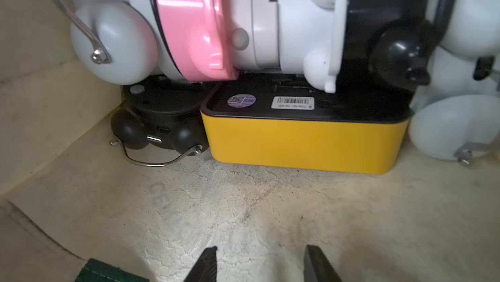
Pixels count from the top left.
Which piece, right or left, would the yellow box clock located at [302, 139] land in if the picture were sliced top to bottom at a point between the yellow box clock located at [302, 139] and the white twin-bell clock located at [482, 49]? Answer: Left
If this image had been mistakenly mirrored left-to-right, on which side of the white twin-bell clock located at [482, 49] would the small black clock located at [157, 117] appear, right or left? Answer: Right
Which side of the small black clock located at [157, 117] is the yellow box clock located at [302, 139] on, right or left? Answer: Right
If this picture were rotated 90 degrees counterclockwise, which of the white twin-bell clock located at [482, 49] or the small black clock located at [157, 117] would be further left? Answer: The white twin-bell clock
